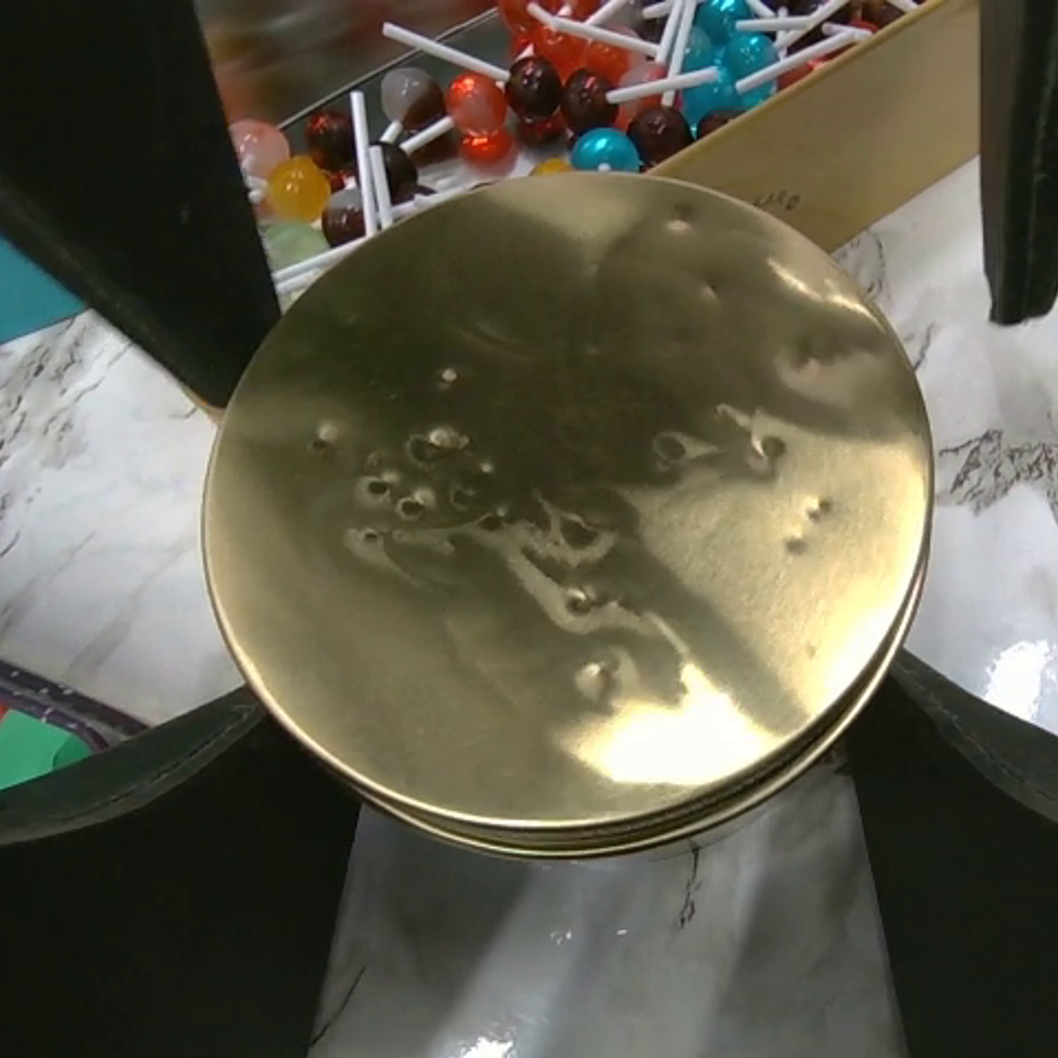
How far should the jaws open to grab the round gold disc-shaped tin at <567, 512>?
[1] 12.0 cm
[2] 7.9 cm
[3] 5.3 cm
2
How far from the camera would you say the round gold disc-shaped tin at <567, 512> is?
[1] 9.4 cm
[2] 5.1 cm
1
